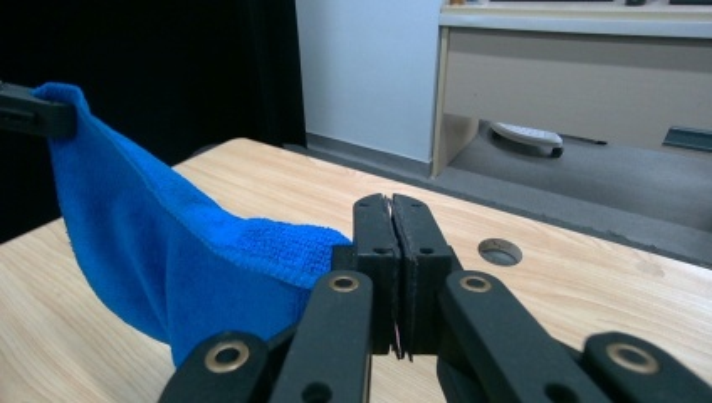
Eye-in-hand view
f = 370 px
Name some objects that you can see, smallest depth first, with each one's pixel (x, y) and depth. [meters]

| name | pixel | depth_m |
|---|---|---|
| beige desk | [59, 343] | 0.345 |
| beige desk | [612, 73] | 1.156 |
| black curtain | [177, 78] | 1.321 |

